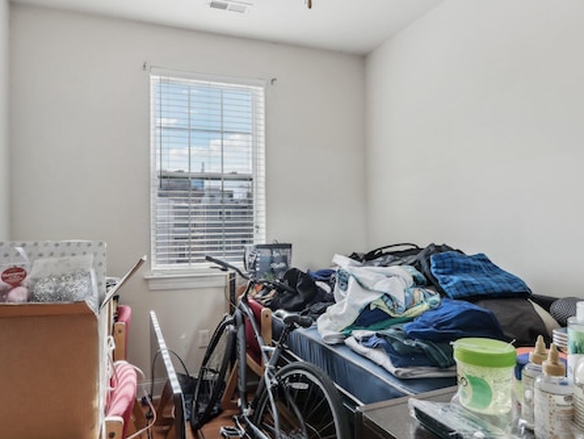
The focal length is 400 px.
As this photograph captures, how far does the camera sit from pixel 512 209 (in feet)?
7.59

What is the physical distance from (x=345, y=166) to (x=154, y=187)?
1.63 meters

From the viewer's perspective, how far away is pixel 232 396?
2598 millimetres

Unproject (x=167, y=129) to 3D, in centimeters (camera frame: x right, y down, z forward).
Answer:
(-95, -68, 302)

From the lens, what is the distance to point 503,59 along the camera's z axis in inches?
93.3

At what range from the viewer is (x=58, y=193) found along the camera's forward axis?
269 cm

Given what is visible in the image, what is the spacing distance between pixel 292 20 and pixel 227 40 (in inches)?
21.8

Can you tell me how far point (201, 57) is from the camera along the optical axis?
3.09 metres

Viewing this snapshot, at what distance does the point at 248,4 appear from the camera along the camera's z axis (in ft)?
8.93

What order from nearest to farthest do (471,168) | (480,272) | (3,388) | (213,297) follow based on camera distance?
1. (3,388)
2. (480,272)
3. (471,168)
4. (213,297)

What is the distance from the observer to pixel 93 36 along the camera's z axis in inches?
110

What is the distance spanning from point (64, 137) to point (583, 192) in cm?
308

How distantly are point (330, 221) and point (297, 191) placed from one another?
0.40m

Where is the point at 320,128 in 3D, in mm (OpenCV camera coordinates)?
(244, -784, 3486)

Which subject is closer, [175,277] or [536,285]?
[536,285]

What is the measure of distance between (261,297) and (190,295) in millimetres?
615

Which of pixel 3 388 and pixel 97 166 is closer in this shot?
pixel 3 388

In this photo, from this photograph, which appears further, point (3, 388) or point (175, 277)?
point (175, 277)

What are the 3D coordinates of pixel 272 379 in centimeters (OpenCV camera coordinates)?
(-9, 71, 177)

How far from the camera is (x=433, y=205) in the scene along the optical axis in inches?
114

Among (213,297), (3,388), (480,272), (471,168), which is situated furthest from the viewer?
(213,297)

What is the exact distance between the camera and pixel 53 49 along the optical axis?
8.85 feet

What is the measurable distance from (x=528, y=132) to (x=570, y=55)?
15.5 inches
